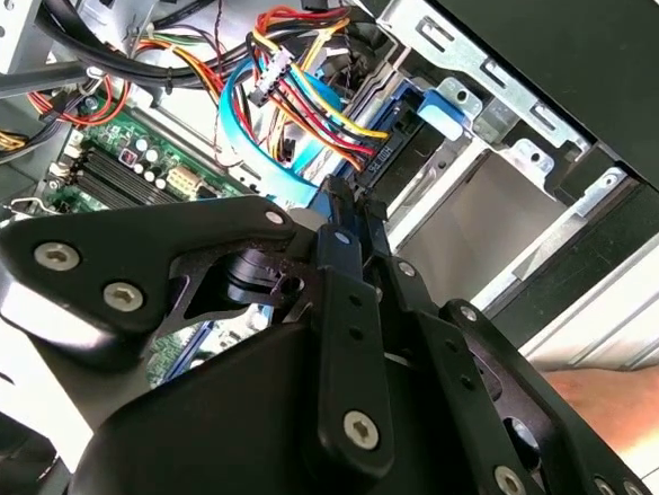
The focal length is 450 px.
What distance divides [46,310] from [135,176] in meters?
0.283

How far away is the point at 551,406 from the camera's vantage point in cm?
9.7

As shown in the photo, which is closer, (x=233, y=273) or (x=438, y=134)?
(x=233, y=273)

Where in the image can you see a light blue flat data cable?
(279, 179)

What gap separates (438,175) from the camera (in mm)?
177

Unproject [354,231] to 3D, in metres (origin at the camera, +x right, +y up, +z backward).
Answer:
(0.008, 0.005, -0.141)

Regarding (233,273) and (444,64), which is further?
(444,64)

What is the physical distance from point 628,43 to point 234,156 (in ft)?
0.802

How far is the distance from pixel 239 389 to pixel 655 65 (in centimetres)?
15.3

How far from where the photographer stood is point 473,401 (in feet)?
0.267

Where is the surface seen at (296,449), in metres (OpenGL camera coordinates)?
(-0.005, -0.029, -0.065)

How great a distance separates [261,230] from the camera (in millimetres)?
104

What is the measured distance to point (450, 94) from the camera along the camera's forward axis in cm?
15.8

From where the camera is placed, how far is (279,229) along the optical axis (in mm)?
109

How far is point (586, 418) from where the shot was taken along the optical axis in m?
0.378

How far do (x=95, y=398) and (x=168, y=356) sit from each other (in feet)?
1.191

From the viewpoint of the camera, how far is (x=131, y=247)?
80 millimetres
